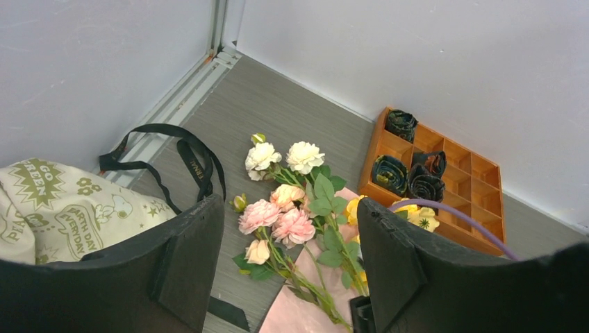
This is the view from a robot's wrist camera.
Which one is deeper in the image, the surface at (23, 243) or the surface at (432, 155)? The surface at (432, 155)
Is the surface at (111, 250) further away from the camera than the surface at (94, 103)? No
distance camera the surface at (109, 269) Roughly 0.058 m
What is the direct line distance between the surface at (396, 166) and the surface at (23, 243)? Roughly 0.626 m
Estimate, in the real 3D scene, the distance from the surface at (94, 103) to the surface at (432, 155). Roughly 0.674 m
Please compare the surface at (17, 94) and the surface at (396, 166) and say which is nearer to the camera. The surface at (17, 94)
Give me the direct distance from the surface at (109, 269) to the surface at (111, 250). Roughly 0.028 m
